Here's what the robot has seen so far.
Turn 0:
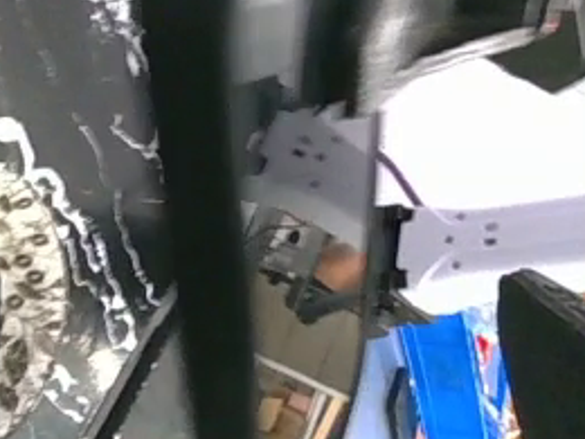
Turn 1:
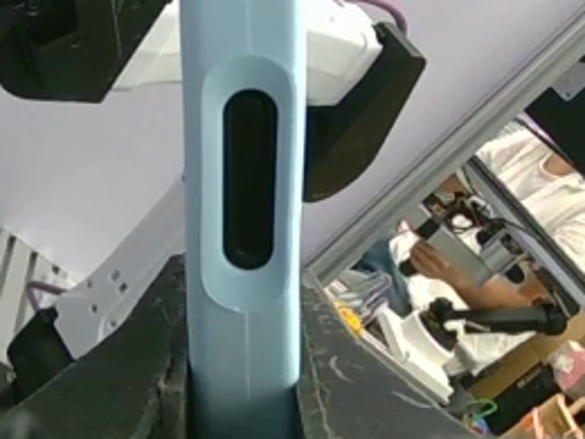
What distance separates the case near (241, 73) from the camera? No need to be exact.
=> 8 centimetres from the camera.
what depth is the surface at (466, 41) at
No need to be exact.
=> Depth: 93 centimetres.
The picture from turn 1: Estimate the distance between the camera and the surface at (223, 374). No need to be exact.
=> Estimated at 9 centimetres.
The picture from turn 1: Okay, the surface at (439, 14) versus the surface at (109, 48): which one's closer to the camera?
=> The surface at (109, 48) is in front.
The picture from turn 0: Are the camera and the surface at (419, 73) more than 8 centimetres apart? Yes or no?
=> Yes.
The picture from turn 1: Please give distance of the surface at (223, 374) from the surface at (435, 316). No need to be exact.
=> They're about 160 centimetres apart.
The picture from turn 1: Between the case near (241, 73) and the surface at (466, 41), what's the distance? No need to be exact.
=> Looks like 88 centimetres.
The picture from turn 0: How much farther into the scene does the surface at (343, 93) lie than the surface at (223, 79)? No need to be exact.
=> Just about 4 centimetres.
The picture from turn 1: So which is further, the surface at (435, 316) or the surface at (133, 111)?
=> The surface at (435, 316) lies farther out.
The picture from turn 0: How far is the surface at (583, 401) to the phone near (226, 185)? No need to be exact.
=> It's about 6 centimetres.
